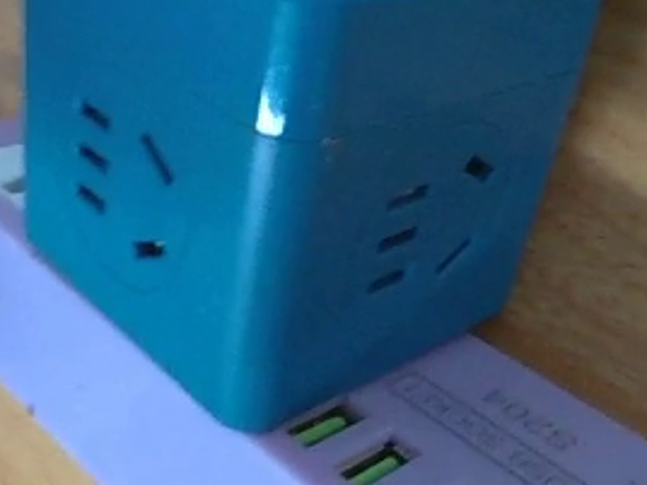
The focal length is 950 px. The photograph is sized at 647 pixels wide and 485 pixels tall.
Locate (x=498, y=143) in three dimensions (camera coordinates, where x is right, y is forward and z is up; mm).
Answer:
(23, 128, 13)

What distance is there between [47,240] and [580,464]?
0.08m

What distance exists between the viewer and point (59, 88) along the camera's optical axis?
13.0 centimetres

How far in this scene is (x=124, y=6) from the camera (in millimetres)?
114

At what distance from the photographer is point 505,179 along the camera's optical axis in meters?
0.13

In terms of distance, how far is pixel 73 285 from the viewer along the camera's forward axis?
14.6 cm

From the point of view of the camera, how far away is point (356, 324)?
4.92 inches

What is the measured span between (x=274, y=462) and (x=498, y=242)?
0.05 m

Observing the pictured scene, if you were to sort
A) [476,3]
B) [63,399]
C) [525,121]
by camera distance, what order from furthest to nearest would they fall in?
[63,399] → [525,121] → [476,3]

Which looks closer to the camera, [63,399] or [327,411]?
[327,411]

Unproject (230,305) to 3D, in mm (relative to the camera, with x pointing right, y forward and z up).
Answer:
(-11, 113, -7)

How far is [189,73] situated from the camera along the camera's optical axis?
4.23 inches

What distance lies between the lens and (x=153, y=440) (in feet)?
0.45

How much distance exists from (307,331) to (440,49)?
37 millimetres

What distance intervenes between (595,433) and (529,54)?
54mm

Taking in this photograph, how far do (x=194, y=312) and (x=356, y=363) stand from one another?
2.4 cm

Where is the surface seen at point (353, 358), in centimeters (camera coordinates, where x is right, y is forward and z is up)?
(0.4, 12.9, -1.6)

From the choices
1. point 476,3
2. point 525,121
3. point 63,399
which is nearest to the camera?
point 476,3

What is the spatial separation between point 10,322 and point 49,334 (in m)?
0.01

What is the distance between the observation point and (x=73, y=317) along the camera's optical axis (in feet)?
0.47

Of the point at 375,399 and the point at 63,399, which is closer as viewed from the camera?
the point at 375,399

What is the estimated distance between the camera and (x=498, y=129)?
0.414ft
